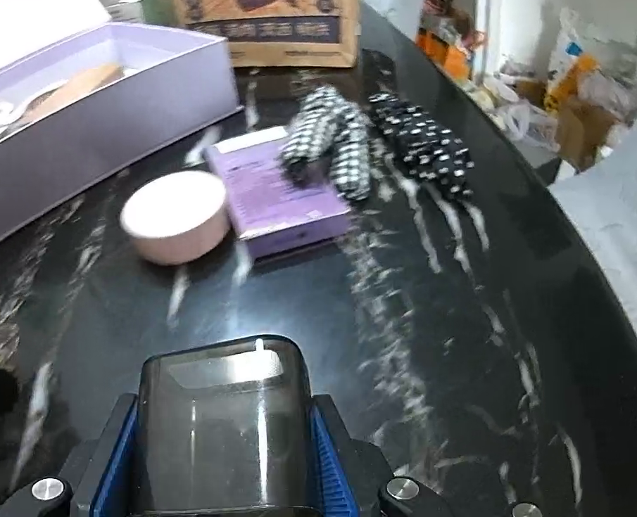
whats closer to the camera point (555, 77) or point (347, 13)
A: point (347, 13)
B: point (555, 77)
A
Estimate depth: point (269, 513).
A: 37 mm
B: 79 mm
B
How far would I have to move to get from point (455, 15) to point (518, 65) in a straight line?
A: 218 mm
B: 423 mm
B
